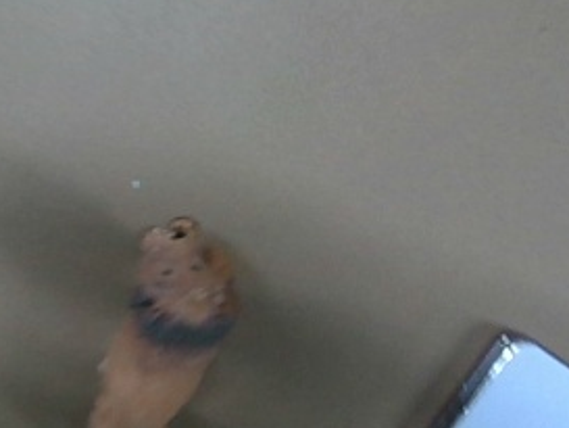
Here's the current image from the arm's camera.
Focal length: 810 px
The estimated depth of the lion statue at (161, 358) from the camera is twenty-six centimetres.
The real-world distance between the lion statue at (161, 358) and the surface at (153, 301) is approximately two centimetres.
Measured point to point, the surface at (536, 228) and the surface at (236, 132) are twelve centimetres apart.
